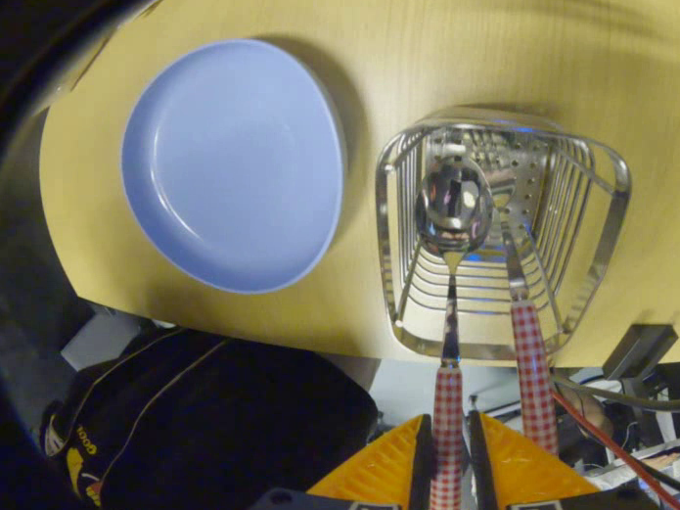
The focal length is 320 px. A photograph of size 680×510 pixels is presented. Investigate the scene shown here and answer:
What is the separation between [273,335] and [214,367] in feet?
0.331

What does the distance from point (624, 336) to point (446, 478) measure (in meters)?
0.219

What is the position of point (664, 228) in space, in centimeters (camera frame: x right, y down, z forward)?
(20.7, -3.1, 13.1)

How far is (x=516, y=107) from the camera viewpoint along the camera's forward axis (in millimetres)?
140

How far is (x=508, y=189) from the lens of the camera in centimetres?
16.5

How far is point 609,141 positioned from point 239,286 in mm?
280

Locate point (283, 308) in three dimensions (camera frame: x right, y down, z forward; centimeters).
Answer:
(-5.3, 5.3, 28.6)

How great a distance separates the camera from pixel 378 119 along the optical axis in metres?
0.172

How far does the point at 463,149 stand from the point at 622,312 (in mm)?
190

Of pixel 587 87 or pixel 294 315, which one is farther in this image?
pixel 294 315

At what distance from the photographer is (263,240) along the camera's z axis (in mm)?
239

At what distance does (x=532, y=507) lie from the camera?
0.043 m

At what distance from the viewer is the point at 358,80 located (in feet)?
0.534

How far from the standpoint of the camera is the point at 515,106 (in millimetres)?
140

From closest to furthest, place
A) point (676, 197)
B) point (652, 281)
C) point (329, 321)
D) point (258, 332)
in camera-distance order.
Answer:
point (676, 197) → point (652, 281) → point (329, 321) → point (258, 332)

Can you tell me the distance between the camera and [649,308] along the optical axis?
0.160 metres

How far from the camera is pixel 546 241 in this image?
0.562 feet

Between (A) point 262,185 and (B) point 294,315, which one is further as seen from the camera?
(B) point 294,315

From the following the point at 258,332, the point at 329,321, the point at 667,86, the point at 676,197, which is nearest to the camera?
the point at 667,86

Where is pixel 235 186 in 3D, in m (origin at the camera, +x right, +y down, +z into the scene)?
(-0.080, -0.057, 0.224)

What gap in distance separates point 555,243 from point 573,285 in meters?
0.044

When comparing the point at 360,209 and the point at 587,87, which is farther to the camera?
the point at 360,209

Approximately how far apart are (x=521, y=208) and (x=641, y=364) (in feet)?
0.688
